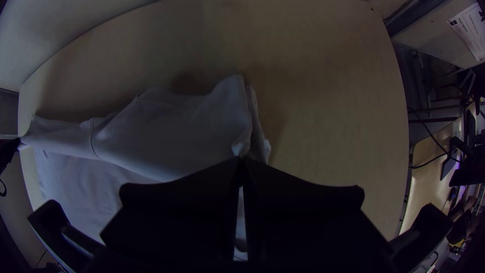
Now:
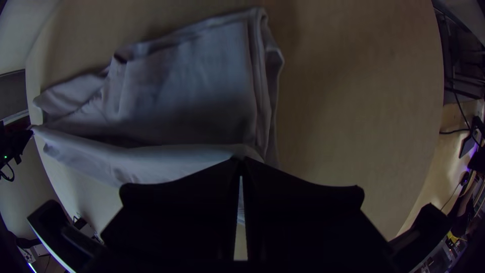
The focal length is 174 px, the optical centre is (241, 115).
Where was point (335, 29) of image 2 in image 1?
[311, 117]
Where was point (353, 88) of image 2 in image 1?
[325, 160]
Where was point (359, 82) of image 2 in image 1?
[330, 154]
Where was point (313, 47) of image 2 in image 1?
[293, 134]
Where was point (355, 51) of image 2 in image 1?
[327, 132]
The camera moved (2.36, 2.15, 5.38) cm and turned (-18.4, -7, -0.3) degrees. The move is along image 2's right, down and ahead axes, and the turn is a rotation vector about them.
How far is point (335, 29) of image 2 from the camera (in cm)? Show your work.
Match in image 1: (311, 117)
Lens distortion: too large to triangulate
Depth by eye ≈ 13.7 cm
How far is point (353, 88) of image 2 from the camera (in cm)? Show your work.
Match in image 1: (325, 160)
Lens distortion: too large to triangulate
Depth by eye ≈ 14.9 cm
